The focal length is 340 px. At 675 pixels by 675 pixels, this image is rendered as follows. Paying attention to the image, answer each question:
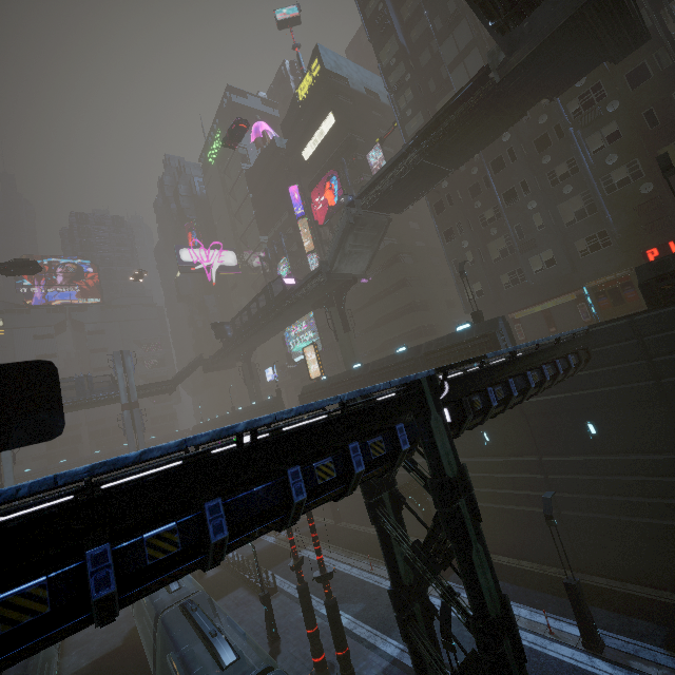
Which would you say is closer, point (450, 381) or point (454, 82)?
point (450, 381)

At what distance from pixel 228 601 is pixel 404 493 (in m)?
15.1

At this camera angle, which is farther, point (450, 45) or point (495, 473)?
point (450, 45)

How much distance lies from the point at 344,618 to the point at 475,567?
52.9ft

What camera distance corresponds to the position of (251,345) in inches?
2105

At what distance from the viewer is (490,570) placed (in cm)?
774

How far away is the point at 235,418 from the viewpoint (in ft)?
179

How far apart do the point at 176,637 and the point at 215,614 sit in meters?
8.25

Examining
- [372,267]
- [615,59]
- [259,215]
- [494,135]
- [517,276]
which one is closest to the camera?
[615,59]

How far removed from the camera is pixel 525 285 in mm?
28641

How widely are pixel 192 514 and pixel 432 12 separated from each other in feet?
140

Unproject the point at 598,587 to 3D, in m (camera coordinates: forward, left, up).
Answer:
(16.23, -12.56, -12.05)

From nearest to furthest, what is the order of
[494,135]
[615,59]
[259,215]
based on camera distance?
[615,59]
[494,135]
[259,215]

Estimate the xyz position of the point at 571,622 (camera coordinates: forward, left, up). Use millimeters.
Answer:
(14727, -10194, -12449)

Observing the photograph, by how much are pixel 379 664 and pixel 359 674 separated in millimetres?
971

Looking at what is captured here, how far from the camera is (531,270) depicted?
2681 cm

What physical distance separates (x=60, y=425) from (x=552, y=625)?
2048cm

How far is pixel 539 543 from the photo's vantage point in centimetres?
1916

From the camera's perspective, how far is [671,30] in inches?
1275

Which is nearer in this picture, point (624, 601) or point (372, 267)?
point (624, 601)

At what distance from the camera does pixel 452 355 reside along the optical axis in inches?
882

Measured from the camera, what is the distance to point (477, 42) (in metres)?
28.0

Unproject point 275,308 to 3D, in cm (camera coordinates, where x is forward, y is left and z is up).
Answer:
(4053, 741, 348)
